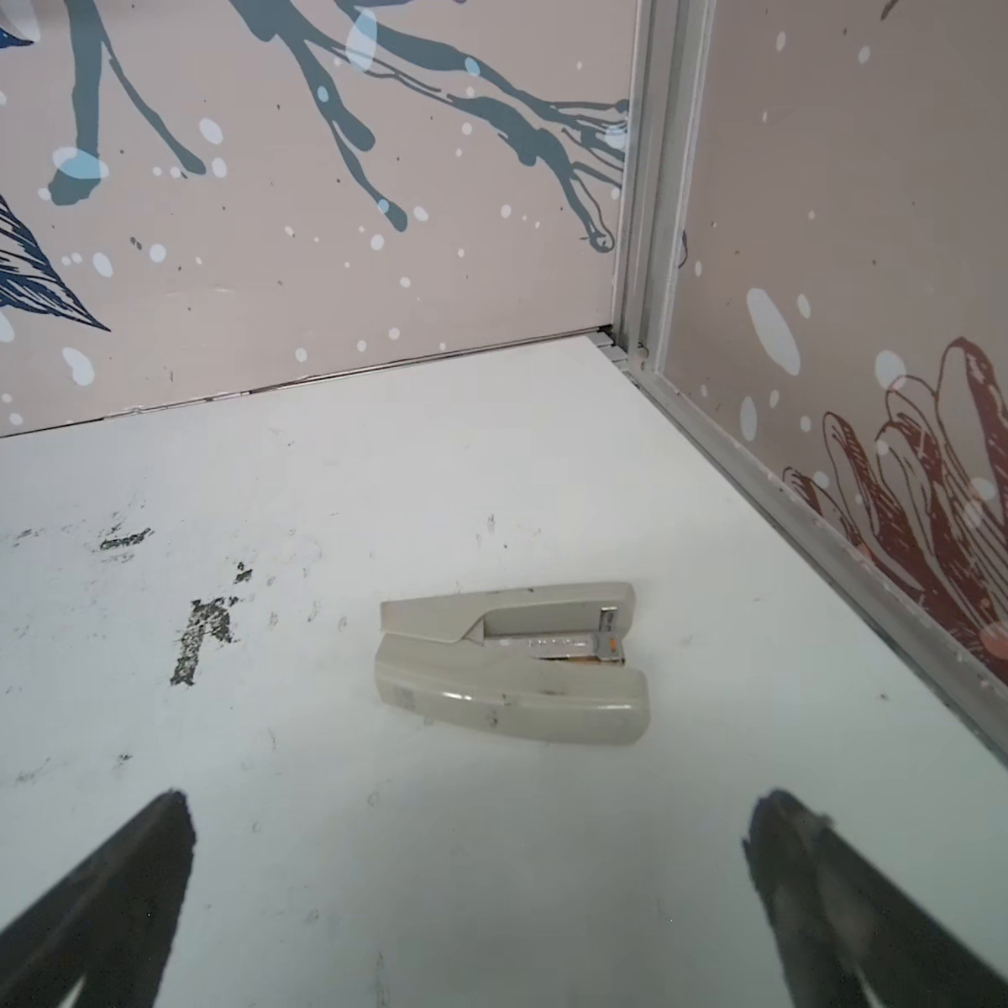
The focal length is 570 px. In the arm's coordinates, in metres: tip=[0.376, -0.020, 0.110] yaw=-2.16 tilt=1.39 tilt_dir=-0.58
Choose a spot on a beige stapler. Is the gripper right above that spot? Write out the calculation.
Beige stapler: pixel (509, 669)
Going straight down, the gripper lands at: (480, 1006)
Gap right in the image: about 0.012 m
Gap up in the image: about 0.083 m
Image right, in the arm's axes = (cos(yaw), sin(yaw)) = (cos(-2.16), sin(-2.16)) = (-0.556, -0.831)
Image up, in the arm's axes = (-sin(yaw), cos(yaw)) = (0.831, -0.556)
Move = gap right * image right + gap up * image up = 0.012 * (-0.556, -0.831) + 0.083 * (0.831, -0.556) = (0.062, -0.056) m
Target = tip + move = (0.376, -0.020) + (0.062, -0.056) = (0.438, -0.076) m
Distance to move = sqrt(0.062^2 + (-0.056)^2) = 0.084 m
Lined up (within 0.02 m)? 0.084 >= 0.02, so no
